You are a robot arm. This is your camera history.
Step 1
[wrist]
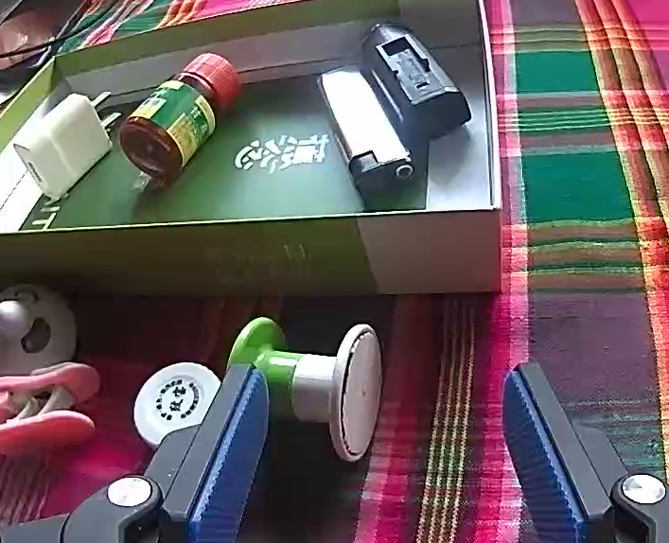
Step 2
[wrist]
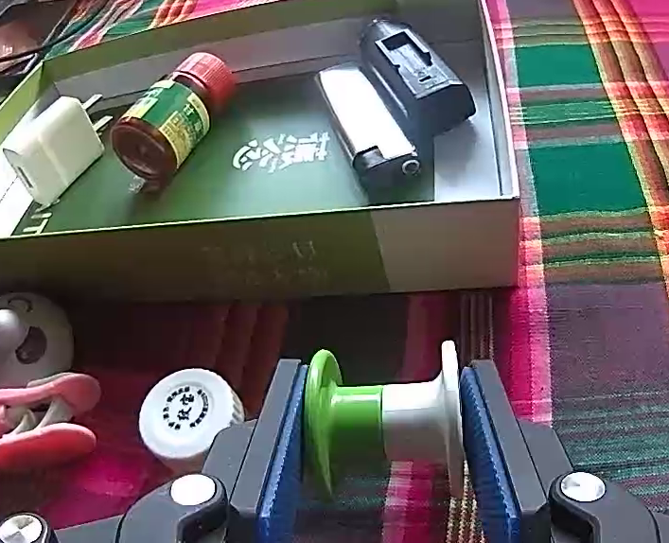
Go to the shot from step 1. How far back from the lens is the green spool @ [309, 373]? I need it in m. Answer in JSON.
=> {"answer_m": 0.137}
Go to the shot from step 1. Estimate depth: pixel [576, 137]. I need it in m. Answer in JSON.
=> {"answer_m": 0.202}
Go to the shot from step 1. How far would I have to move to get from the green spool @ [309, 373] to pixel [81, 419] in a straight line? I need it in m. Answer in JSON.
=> {"answer_m": 0.076}
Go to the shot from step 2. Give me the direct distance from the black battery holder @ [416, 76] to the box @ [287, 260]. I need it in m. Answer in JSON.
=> {"answer_m": 0.090}
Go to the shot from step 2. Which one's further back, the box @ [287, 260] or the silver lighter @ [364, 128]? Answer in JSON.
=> {"answer": "silver lighter"}
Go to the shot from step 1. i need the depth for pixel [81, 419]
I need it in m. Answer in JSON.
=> {"answer_m": 0.159}
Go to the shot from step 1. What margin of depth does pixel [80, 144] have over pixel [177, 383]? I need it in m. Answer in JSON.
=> {"answer_m": 0.097}
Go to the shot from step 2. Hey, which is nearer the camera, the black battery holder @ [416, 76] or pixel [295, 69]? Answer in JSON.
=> {"answer": "black battery holder @ [416, 76]"}
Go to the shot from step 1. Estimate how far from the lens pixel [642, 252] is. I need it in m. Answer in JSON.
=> {"answer_m": 0.162}
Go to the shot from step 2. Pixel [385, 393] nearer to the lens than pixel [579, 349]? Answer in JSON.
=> {"answer": true}
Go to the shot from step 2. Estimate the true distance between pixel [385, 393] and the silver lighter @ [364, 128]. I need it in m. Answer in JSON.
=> {"answer_m": 0.120}
